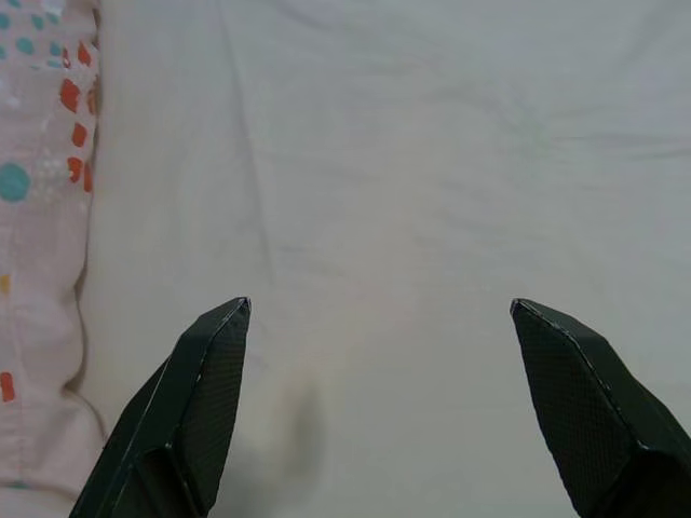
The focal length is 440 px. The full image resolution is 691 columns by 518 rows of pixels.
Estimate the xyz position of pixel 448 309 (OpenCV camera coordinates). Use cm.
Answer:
(7.1, 3.8, 30.1)

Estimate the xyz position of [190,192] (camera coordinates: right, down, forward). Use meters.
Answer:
(-0.134, -0.053, 0.378)

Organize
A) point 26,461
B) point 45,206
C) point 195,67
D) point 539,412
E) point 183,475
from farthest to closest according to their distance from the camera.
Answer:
point 195,67
point 45,206
point 26,461
point 539,412
point 183,475

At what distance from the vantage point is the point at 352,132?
15.68 inches

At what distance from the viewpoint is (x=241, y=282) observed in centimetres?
33.2

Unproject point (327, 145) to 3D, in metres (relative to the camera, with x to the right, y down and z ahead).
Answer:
(-0.016, -0.098, 0.393)

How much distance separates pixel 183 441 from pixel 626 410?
7.2 cm

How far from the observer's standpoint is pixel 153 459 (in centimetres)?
6.6

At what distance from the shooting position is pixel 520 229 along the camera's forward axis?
1.091ft

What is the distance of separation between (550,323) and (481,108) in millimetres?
351

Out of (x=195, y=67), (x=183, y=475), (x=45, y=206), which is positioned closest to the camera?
(x=183, y=475)

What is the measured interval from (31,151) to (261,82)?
214mm

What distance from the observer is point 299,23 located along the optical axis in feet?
1.568

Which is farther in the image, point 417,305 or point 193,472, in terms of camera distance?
point 417,305

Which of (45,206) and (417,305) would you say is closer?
(417,305)

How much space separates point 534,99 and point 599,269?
17.7 centimetres

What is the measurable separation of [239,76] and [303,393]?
12.97 inches

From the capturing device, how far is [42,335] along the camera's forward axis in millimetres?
333

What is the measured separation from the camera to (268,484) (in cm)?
26.6

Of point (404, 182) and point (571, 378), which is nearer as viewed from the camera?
point (571, 378)

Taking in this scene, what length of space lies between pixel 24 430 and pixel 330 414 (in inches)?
8.46

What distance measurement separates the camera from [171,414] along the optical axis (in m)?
0.071

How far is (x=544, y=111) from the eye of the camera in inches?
15.40
